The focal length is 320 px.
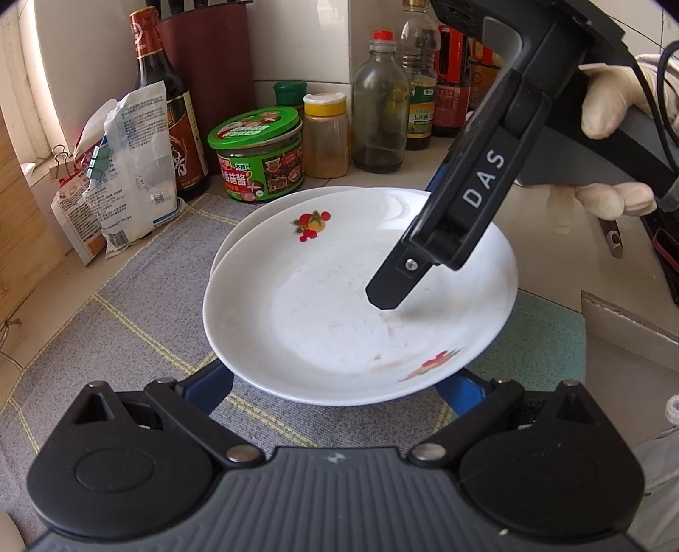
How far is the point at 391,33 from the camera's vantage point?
0.26 m

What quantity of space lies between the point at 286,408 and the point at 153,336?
0.12 meters

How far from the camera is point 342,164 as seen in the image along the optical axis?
1.167ft

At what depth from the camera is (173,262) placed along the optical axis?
270 millimetres

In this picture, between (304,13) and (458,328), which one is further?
(304,13)

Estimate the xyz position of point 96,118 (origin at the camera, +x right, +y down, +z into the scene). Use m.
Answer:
(-0.274, -0.190, 0.245)

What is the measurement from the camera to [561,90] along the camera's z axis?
81 mm

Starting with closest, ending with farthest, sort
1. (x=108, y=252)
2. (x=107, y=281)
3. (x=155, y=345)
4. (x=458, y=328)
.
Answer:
(x=458, y=328) < (x=155, y=345) < (x=107, y=281) < (x=108, y=252)

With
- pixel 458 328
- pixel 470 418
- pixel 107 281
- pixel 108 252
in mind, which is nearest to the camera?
pixel 470 418

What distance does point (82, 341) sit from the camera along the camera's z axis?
0.21 metres

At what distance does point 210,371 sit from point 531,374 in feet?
0.67

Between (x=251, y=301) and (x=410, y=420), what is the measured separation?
0.382 ft

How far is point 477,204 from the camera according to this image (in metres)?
0.09

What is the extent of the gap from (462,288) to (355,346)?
6.5cm

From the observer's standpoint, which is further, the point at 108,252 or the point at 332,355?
the point at 108,252

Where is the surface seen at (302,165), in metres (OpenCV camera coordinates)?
(-0.038, -0.135, 0.339)

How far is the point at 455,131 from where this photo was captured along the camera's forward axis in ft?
1.48

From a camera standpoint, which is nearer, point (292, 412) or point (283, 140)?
point (292, 412)

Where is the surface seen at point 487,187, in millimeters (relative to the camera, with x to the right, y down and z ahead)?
(47, -30, 87)

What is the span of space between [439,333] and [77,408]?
0.15m

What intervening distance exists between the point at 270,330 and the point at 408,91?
0.994ft

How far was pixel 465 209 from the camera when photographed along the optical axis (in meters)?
0.09

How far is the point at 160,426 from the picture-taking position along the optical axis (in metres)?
0.08
